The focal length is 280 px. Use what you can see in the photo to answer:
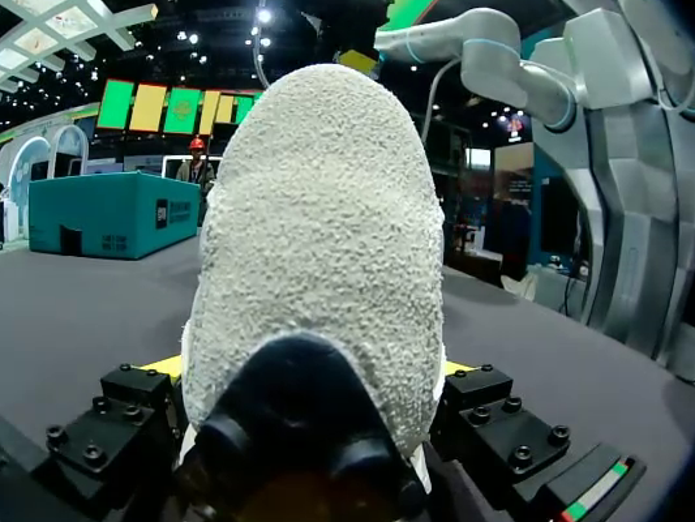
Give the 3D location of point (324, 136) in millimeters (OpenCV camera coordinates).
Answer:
(-5, -32, 66)

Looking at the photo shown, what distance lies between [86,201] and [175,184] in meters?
0.210

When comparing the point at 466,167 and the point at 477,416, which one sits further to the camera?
the point at 466,167

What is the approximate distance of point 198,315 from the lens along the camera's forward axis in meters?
0.058

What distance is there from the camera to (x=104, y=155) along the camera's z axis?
3521mm

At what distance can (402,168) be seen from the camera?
0.069 m

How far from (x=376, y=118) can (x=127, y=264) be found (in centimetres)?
42.0

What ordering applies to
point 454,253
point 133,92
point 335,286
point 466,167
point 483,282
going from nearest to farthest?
point 335,286
point 483,282
point 466,167
point 454,253
point 133,92

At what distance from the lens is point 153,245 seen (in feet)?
1.317

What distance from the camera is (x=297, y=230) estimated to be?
0.059 metres

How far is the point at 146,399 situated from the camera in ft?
0.171

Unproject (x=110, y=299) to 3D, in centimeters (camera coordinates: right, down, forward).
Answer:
(-22.8, 3.9, 19.3)

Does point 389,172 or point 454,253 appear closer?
point 389,172

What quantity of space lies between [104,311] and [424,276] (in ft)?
0.833

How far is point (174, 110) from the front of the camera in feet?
13.124

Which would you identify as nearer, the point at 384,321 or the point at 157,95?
the point at 384,321

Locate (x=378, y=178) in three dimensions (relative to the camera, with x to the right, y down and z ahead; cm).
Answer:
(0.8, -2.0, 6.6)

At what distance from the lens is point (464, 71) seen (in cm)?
39.6

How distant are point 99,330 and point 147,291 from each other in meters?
0.103

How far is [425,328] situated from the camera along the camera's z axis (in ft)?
0.201

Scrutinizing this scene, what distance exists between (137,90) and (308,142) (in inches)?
249.48

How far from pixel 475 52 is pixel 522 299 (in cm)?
43.8

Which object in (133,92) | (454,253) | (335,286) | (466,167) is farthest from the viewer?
(133,92)
